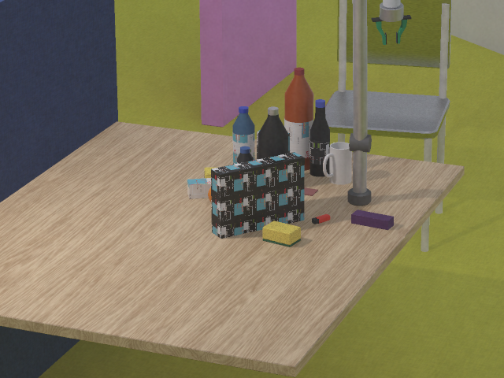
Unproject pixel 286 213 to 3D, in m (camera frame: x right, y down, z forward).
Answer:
(0.096, 0.068, 5.240)

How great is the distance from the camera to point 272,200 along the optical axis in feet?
17.069

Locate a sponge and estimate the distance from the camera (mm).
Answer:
(281,234), 5097 mm

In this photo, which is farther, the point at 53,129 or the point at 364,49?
the point at 53,129

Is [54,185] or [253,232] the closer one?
[253,232]

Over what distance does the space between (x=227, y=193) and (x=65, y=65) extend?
2.829 feet

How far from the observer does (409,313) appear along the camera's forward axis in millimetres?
6229

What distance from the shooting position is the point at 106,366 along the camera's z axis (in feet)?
19.263

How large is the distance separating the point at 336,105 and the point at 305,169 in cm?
121.8

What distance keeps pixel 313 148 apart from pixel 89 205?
0.702m

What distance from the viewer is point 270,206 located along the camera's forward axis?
5.205 metres

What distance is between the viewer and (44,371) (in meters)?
5.837

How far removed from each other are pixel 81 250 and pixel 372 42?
7.066 feet

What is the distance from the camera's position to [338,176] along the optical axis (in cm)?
553.5

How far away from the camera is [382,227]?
521.3cm

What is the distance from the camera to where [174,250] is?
199.91 inches

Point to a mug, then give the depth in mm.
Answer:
(339,164), 5521 mm

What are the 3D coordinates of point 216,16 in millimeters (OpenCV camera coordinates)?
(-148, -725, 7845)
